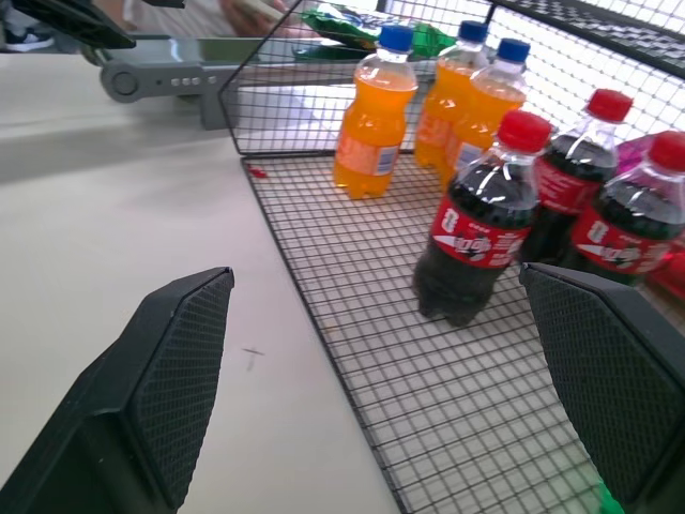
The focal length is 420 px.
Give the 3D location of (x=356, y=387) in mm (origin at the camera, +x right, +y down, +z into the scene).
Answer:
(14, 86, 277)

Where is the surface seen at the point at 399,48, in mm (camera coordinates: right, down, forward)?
(54, -175, 355)

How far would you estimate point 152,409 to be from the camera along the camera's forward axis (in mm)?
61

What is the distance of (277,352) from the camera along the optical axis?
0.934 ft

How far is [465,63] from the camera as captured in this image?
17.02 inches

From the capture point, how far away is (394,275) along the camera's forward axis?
14.50 inches

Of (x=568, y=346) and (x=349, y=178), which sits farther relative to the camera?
(x=349, y=178)

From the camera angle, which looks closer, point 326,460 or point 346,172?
point 326,460

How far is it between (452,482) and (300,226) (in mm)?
242

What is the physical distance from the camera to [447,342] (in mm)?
322

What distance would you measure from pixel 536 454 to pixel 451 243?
5.70 inches

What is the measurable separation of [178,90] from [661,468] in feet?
1.58

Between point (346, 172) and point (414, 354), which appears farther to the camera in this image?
point (346, 172)

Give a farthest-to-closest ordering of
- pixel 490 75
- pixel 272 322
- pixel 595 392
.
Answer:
pixel 490 75, pixel 272 322, pixel 595 392

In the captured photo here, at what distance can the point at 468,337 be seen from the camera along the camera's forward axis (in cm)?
33.0

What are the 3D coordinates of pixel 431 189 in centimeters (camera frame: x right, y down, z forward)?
(11.0, -7.6, 48.4)

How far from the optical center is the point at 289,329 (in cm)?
30.2

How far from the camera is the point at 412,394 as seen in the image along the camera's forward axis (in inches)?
11.10

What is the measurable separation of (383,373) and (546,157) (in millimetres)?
217

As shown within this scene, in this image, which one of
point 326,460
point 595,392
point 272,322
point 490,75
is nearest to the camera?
point 595,392

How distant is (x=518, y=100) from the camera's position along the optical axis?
39.9 centimetres

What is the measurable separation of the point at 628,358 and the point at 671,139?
0.906 ft
